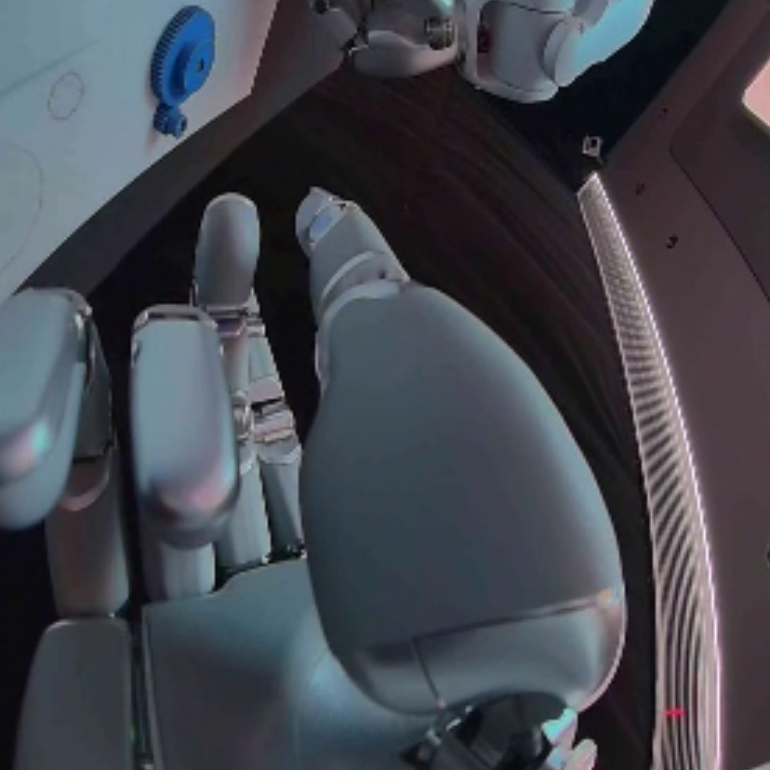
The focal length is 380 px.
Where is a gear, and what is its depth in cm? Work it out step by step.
Position in the image: (185, 46)
Opposite edges: (153, 126), (204, 9)
Size in the image = sqrt((204 - 153)^2 + (126 - 9)^2) = 128 px
Physical size ≈ 7.9 cm
Depth = focal length * physical size / size in the image = 380 * 7.9 / 128 = 23.5 cm
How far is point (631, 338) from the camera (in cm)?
143.7
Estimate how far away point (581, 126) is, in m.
2.251
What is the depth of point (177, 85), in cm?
23.1
